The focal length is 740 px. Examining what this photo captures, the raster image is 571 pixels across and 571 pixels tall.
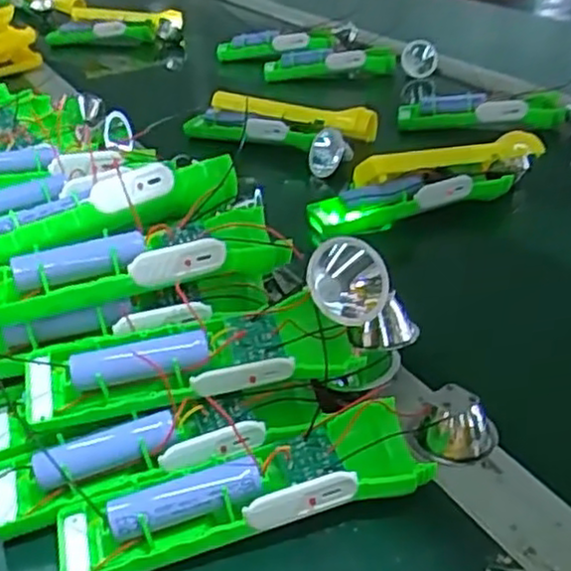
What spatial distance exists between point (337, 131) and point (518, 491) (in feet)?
1.488

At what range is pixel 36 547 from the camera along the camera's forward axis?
13.36 inches

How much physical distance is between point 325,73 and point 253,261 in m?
0.645

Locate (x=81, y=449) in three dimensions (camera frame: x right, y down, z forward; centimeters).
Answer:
(-9.7, 7.8, 35.3)

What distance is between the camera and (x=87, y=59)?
4.193 feet

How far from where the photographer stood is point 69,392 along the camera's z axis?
365 mm

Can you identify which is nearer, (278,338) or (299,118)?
(278,338)

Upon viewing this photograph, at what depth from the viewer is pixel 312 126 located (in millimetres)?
751

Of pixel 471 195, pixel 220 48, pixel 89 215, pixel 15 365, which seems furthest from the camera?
pixel 220 48

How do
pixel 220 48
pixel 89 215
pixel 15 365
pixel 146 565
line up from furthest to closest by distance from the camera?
pixel 220 48 > pixel 89 215 > pixel 15 365 > pixel 146 565

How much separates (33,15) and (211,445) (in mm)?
1312

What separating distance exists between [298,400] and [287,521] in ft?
0.246

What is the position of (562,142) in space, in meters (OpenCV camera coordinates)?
(0.286, -0.148, 0.763)

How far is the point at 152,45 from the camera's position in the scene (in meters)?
1.234

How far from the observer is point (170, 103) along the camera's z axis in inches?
50.62

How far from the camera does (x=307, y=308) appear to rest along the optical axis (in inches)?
14.93

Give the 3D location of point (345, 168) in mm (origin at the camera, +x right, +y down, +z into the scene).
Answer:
(56, -109, 696)

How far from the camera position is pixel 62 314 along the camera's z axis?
15.33 inches

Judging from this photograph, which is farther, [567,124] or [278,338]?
[567,124]

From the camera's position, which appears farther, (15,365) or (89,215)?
(89,215)

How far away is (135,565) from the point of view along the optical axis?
308 millimetres

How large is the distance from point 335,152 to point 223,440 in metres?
0.411

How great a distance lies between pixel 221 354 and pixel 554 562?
18.0 centimetres
